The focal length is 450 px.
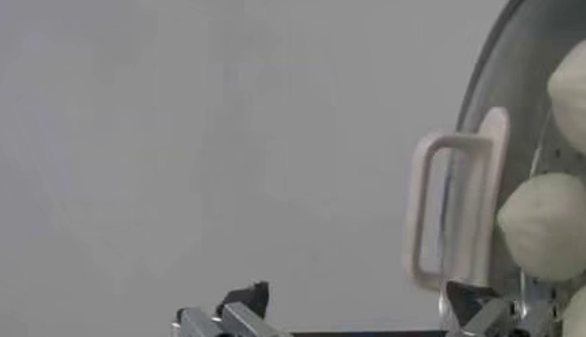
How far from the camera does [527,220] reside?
0.286m

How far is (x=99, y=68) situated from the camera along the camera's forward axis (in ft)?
1.888

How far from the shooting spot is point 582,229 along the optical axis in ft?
0.871

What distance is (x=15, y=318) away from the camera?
0.590m

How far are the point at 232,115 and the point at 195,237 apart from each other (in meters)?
0.165

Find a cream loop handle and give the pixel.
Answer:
(454,205)

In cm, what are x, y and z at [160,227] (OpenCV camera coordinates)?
(-16.9, 7.5, 58.2)

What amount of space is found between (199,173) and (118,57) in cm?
17.3

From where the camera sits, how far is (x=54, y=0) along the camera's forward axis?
0.572 meters

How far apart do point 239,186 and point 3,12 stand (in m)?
0.350

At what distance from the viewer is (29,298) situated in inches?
23.18

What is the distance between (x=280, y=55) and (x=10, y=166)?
0.363m

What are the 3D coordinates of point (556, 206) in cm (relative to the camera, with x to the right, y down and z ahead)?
(17.2, 2.5, 27.4)

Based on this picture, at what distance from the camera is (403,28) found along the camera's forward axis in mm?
566

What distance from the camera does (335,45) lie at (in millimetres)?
569
